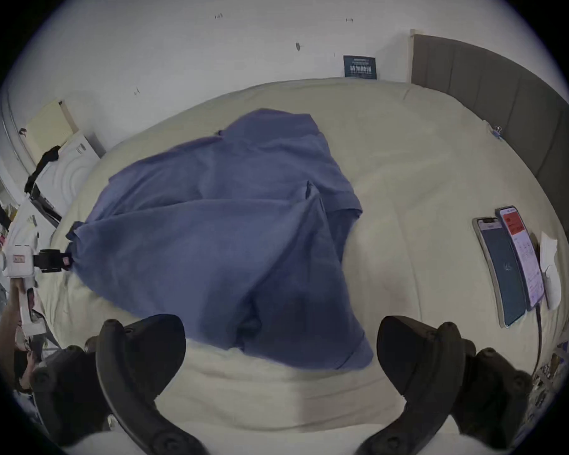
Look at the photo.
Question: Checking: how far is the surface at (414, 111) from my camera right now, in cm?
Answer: 22.0 cm

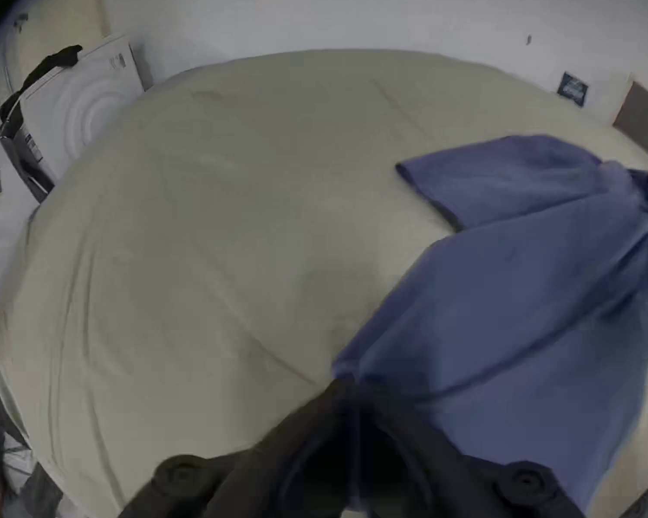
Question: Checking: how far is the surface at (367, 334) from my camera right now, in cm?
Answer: 12.6 cm

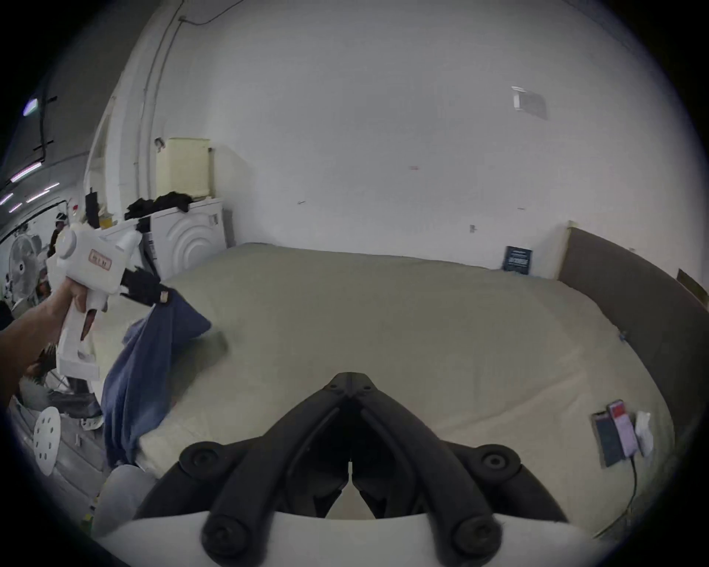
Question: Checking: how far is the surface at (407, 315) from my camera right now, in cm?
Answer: 57.1 cm

